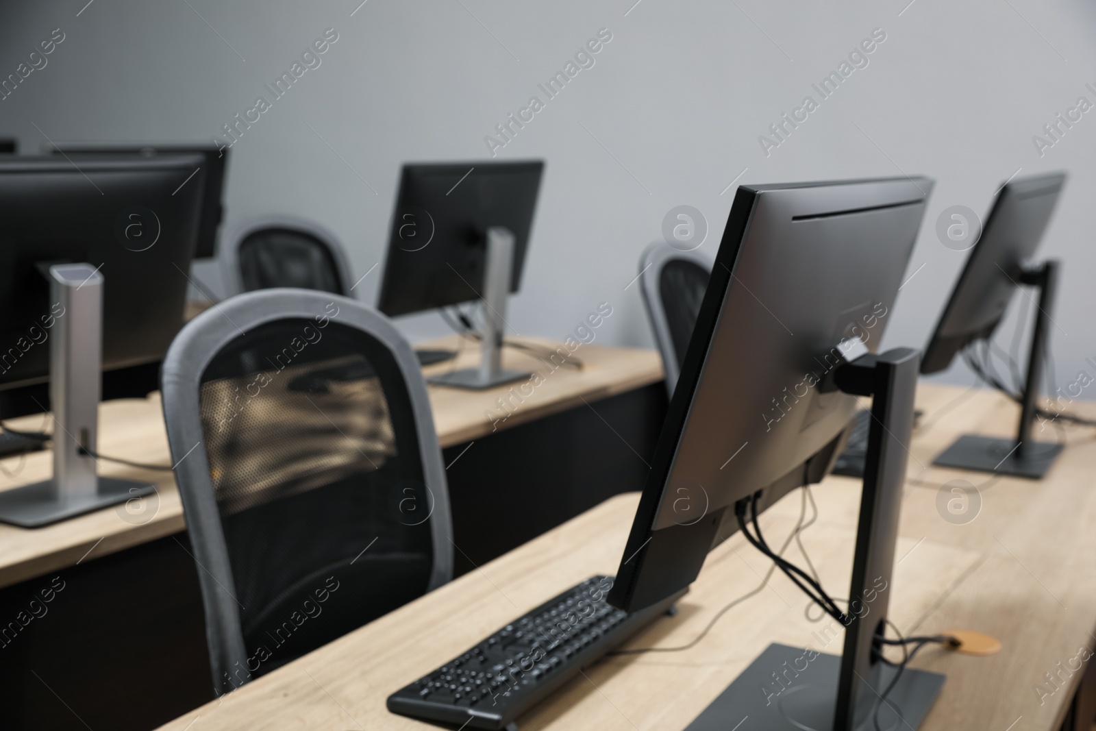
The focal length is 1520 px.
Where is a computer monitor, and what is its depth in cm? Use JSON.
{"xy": [986, 314], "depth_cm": 237.1}
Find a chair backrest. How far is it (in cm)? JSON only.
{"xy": [304, 473], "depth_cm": 183.6}
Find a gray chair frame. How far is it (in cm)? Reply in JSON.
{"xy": [198, 466], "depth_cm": 171.3}
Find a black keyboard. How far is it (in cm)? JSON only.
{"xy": [855, 447], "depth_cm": 245.6}
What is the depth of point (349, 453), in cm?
188.5
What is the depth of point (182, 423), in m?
1.708
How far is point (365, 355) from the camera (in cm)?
191.7
